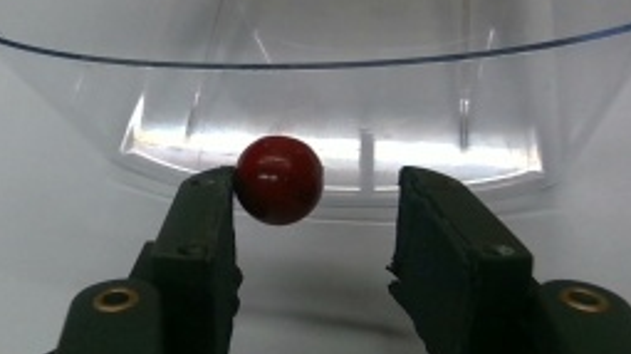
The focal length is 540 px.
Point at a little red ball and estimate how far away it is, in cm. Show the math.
Position in the image: (278, 179)
Edge pixels: (279, 137), (279, 224)
Size in the image = 224 - 137 = 87 px
True size ≈ 1.5 cm
Depth = focal length * true size / size in the image = 540 * 1.5 / 87 = 9.3 cm
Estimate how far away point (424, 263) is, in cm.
8.5
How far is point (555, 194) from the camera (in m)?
0.129
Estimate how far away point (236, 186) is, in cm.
9.4
